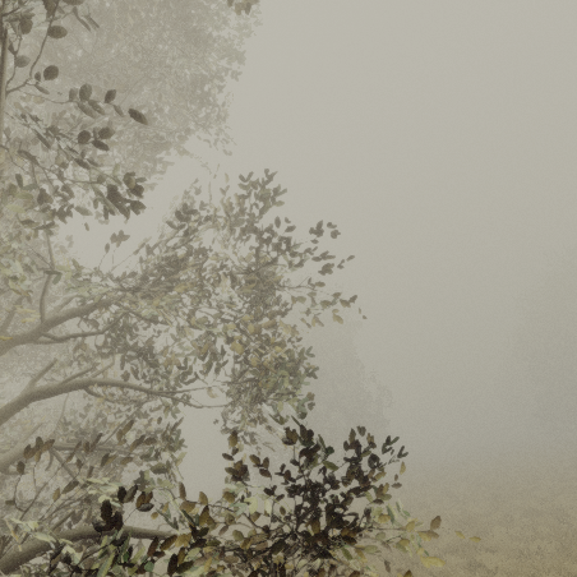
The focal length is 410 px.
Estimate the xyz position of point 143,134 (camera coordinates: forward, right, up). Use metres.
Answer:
(8.89, -3.39, 3.57)

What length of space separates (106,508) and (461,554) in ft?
41.7

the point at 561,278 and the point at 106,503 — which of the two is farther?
the point at 561,278

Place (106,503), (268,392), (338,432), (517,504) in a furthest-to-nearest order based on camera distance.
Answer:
(338,432) > (517,504) > (268,392) > (106,503)

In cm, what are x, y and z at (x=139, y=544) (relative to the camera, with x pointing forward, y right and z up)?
(494, -183, -308)

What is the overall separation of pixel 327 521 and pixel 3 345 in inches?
203

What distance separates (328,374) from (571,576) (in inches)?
1033

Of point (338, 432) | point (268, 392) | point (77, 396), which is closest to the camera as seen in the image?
point (268, 392)

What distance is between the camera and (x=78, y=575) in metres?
5.64

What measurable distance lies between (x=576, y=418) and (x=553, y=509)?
110ft

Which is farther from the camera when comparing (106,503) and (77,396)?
(77,396)

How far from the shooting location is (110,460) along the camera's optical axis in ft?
17.8

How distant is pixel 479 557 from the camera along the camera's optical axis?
11.9 m

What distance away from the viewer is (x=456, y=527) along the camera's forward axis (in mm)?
16015

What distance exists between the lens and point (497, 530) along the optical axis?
47.7 feet

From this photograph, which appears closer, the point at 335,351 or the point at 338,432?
the point at 338,432

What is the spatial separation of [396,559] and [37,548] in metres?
12.6

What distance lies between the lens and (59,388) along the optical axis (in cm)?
596

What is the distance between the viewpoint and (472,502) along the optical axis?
2039 centimetres

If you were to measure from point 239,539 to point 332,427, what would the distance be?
2879 centimetres

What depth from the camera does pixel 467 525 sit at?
617 inches
